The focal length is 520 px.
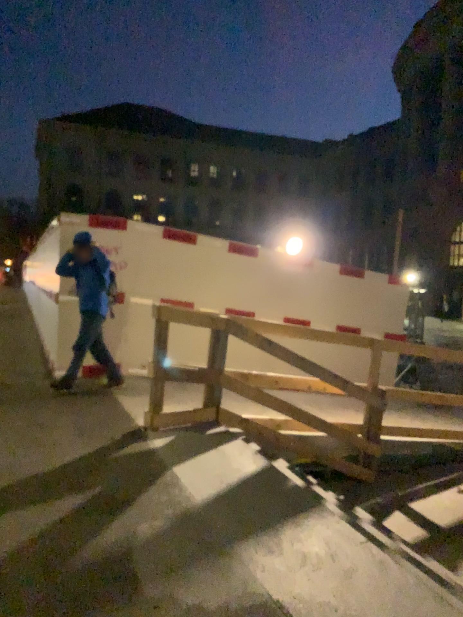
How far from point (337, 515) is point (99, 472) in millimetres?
1580

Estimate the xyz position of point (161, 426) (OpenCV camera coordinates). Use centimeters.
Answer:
(-60, 108, 449)

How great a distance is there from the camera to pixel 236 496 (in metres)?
3.14

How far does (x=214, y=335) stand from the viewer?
15.4ft

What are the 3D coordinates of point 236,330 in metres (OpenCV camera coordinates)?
(0.05, 0.26, 4.69)

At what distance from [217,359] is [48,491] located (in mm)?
1964

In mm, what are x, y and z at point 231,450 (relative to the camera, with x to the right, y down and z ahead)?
(7, 1130, 3934)

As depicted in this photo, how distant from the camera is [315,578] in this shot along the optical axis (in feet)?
7.59

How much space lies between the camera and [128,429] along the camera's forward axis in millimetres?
4418

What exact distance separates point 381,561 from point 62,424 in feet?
9.88

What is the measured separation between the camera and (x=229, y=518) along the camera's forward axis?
9.40 feet

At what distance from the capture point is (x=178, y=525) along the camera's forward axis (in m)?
2.78

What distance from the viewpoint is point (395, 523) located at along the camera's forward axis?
4406 mm

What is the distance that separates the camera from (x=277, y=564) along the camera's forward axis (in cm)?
242

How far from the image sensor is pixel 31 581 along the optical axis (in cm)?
227
